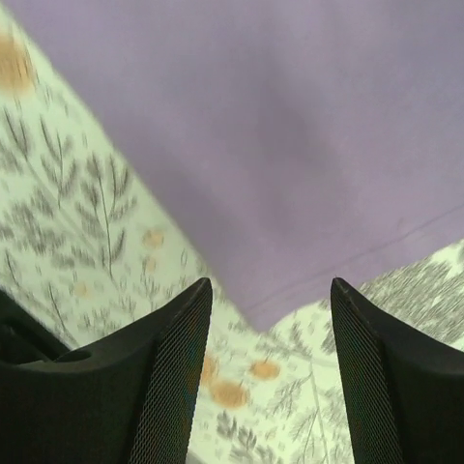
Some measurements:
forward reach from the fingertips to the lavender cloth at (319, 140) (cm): 9.4
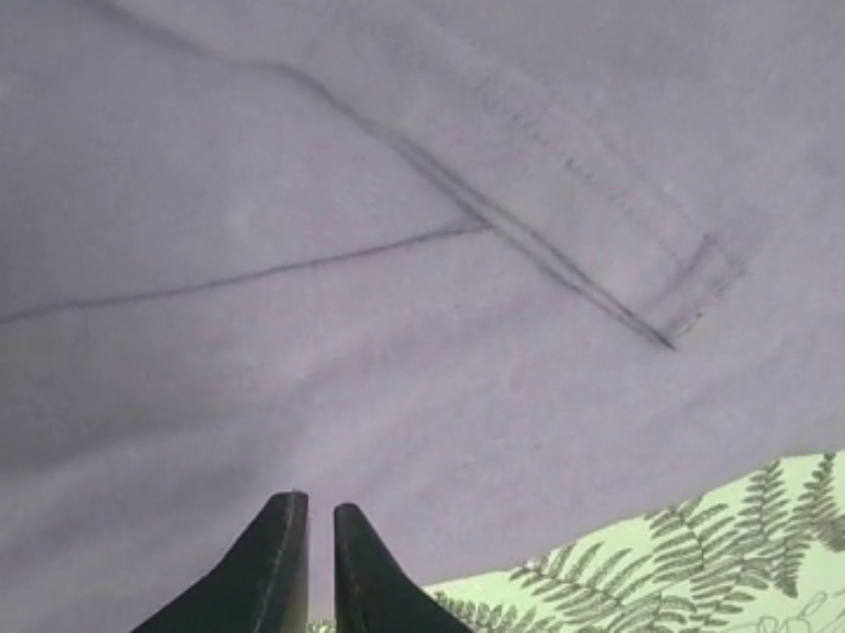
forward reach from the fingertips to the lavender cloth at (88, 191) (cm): 4.0
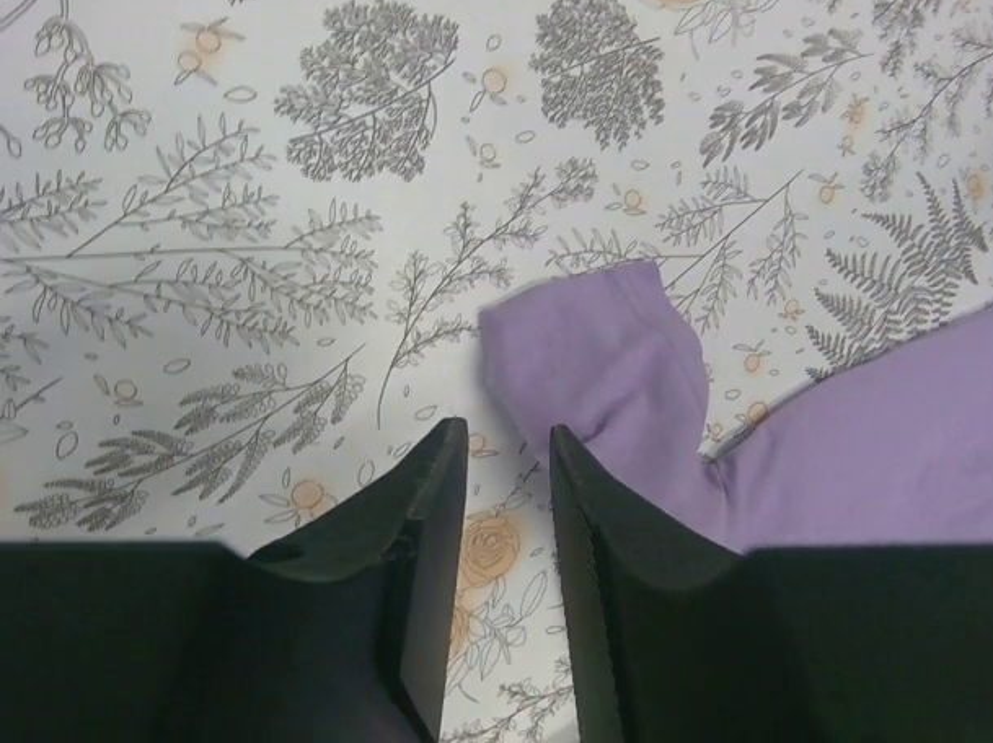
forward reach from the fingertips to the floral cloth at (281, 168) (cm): 10.0
